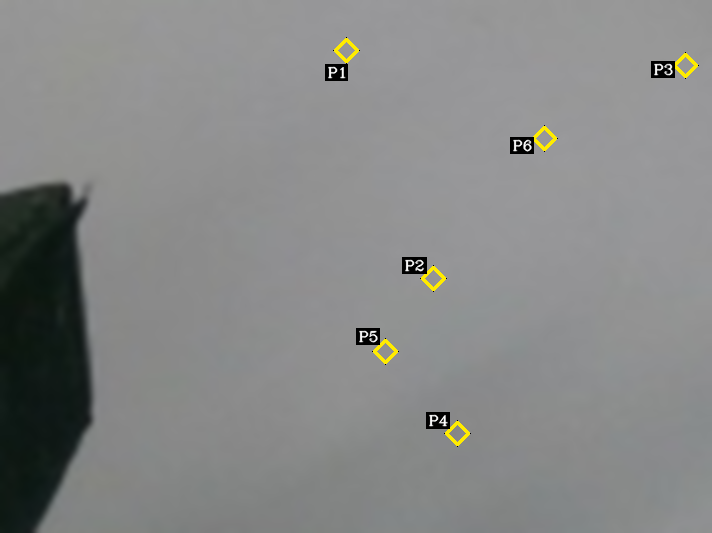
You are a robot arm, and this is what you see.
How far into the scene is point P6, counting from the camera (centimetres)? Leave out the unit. 23.0
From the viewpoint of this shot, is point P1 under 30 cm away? Yes
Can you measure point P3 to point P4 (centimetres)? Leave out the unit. 11.5
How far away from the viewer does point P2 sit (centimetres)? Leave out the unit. 20.7
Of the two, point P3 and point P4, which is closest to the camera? point P4
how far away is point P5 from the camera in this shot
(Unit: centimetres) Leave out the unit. 19.6
